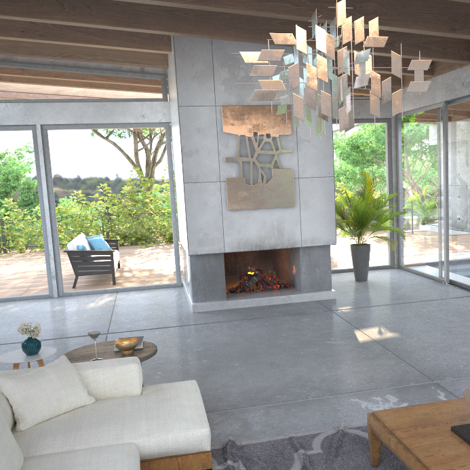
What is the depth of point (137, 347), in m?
4.899
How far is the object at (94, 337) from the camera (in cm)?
450.0
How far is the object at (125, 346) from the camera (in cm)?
466.9
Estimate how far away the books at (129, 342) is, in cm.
490.5
